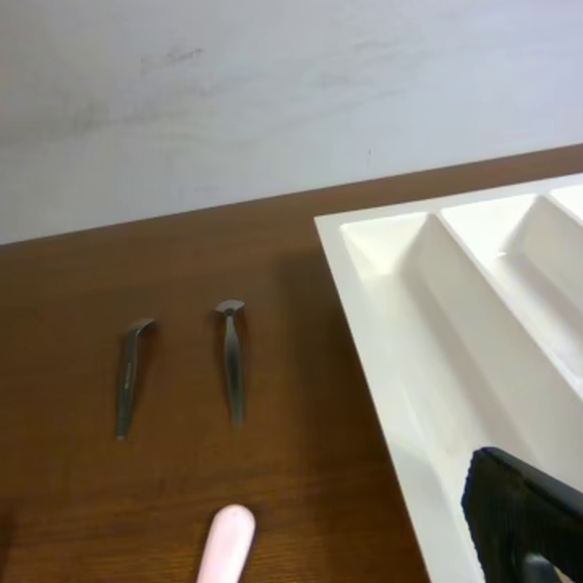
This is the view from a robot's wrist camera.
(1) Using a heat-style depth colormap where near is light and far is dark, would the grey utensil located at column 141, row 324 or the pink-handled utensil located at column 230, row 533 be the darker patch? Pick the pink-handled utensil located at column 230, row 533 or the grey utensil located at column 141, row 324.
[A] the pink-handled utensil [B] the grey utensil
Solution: B
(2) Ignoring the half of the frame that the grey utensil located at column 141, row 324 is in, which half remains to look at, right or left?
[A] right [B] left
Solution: A
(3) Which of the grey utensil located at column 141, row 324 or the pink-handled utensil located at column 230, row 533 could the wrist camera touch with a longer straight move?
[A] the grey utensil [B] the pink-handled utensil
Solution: A
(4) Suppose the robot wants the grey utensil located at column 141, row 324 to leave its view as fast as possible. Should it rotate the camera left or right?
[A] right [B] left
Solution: A
